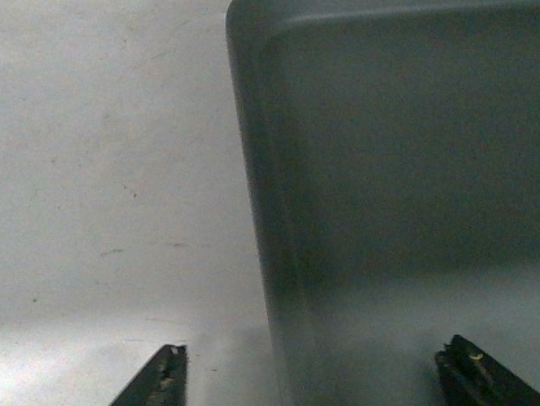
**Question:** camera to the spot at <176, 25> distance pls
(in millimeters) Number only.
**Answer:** 208

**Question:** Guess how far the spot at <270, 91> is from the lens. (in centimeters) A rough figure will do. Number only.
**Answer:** 17

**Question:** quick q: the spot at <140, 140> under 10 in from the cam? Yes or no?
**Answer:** yes

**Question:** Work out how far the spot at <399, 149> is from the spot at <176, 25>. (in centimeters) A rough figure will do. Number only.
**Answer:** 11

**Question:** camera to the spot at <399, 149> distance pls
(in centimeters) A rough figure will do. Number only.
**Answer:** 15

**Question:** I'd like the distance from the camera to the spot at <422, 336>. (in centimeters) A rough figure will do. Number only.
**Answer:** 11

